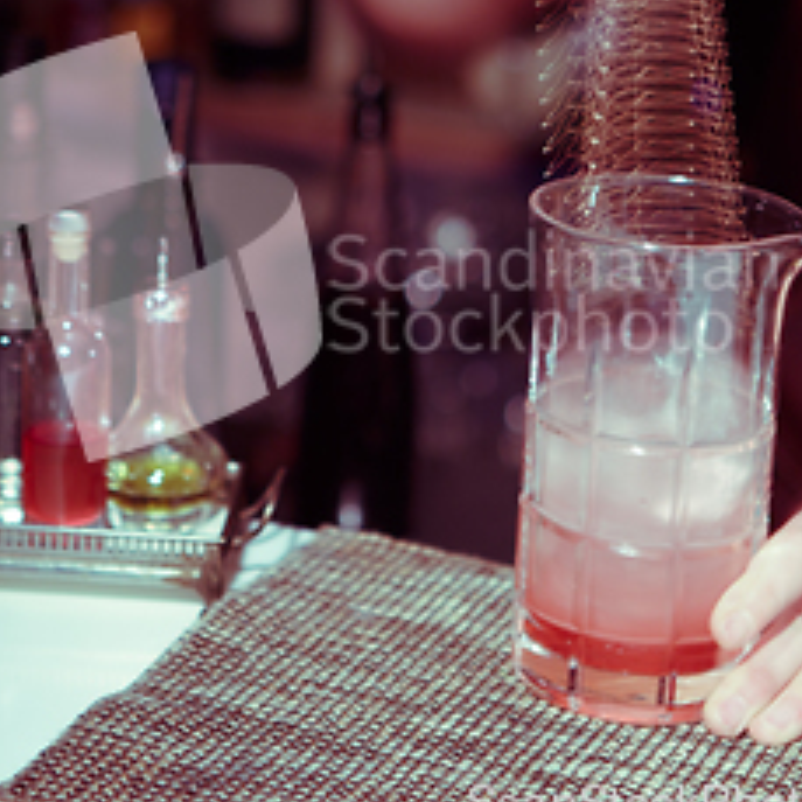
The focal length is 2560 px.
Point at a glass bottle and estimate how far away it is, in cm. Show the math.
Pixel: (362, 348)
Endpoints: (351, 527), (372, 71)
Size in pixels = √((372 - 351)² + (527 - 71)²) = 456 px
Physical size ≈ 18.6 cm
Depth = focal length · physical size / size in pixels = 2560 · 18.6 / 456 = 104.4 cm
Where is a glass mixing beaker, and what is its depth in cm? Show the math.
Pixel: (649, 429)
Endpoints: (607, 716), (677, 183)
Size in pixels = √((677 - 607)² + (716 - 183)²) = 538 px
Physical size ≈ 16.4 cm
Depth = focal length · physical size / size in pixels = 2560 · 16.4 / 538 = 78.0 cm
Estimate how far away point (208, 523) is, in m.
0.899
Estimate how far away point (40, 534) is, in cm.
88.0
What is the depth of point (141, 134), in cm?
96.6
